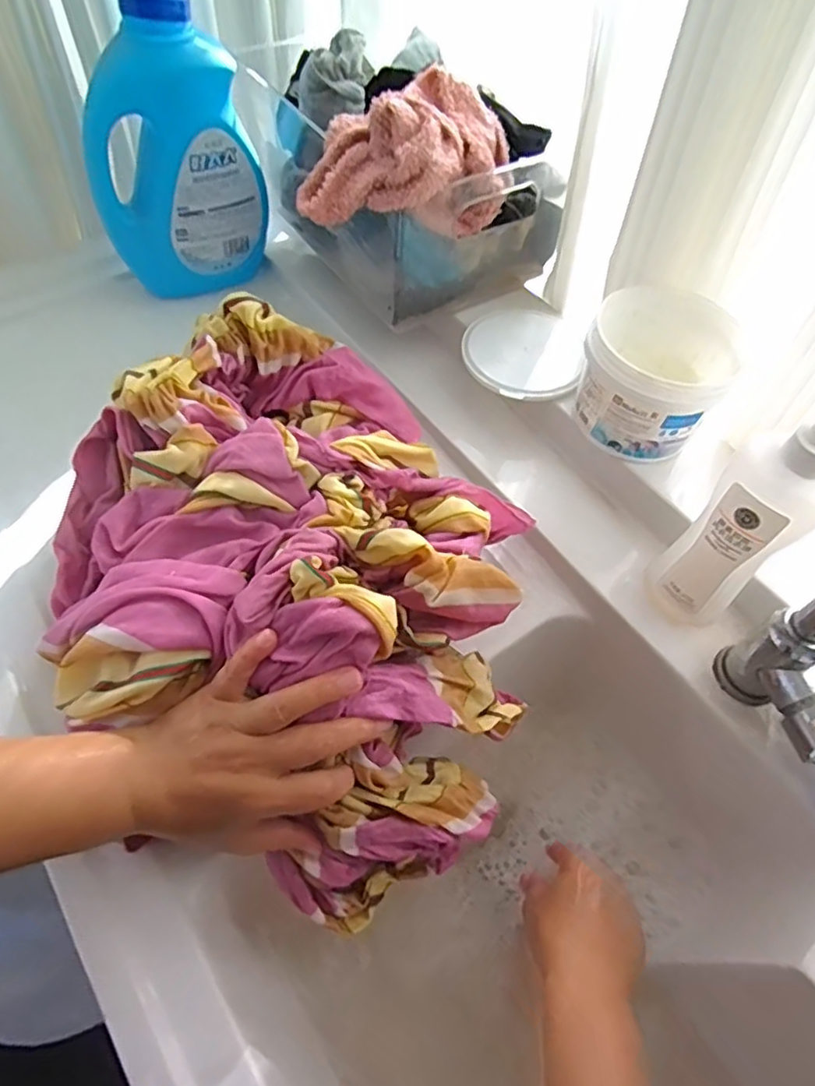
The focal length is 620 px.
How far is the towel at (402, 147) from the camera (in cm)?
53.3
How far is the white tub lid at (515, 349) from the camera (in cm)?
62.0
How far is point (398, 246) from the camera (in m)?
0.582
